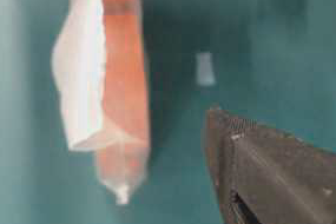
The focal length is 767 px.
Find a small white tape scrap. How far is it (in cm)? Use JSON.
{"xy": [208, 67], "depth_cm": 42.4}
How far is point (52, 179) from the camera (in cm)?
41.2
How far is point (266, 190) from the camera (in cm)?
10.9
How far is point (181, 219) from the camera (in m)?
0.401
